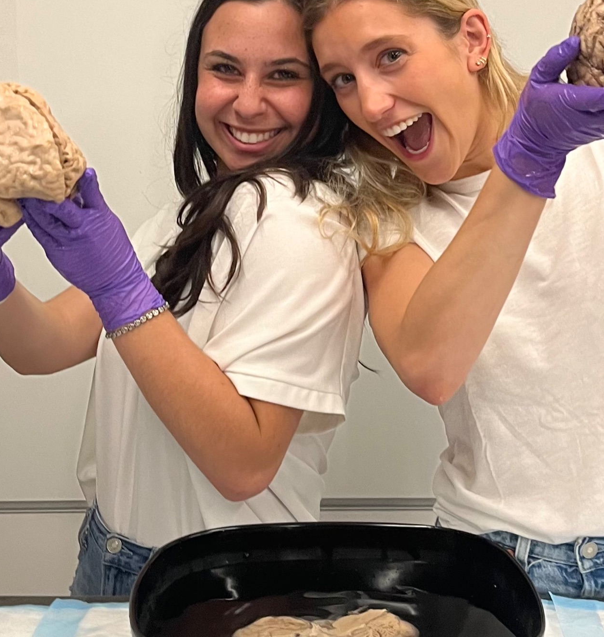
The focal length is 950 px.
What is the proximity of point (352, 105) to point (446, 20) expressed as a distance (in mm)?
185

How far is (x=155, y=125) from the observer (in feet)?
7.08

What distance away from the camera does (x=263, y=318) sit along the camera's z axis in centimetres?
135

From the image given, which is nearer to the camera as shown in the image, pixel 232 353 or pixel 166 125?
pixel 232 353

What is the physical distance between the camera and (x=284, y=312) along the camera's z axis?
1.34 m

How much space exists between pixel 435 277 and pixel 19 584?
154 cm

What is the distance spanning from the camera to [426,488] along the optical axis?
2.23 meters

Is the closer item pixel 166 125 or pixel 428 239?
pixel 428 239

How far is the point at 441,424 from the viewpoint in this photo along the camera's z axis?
7.24 ft

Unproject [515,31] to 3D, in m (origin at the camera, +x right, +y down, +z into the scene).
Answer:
(0.47, -0.64, 2.08)

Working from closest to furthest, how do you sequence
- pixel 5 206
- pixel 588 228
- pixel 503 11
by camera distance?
pixel 5 206 < pixel 588 228 < pixel 503 11

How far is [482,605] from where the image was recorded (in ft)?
3.35

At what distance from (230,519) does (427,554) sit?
0.45 meters

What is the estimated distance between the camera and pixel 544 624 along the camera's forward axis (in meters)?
0.85

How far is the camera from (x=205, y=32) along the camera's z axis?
156 cm

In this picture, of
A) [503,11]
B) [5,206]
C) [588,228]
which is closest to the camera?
[5,206]

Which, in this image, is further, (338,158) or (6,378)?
(6,378)

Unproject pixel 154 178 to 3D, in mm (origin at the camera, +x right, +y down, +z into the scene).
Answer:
(-338, -323, 2188)

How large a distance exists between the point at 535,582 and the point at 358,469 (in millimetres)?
941

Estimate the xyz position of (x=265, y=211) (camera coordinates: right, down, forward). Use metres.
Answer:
(-0.05, -0.16, 1.39)

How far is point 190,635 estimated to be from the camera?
3.20 feet

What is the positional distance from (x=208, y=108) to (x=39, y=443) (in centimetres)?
106

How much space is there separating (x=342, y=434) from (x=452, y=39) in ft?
3.59
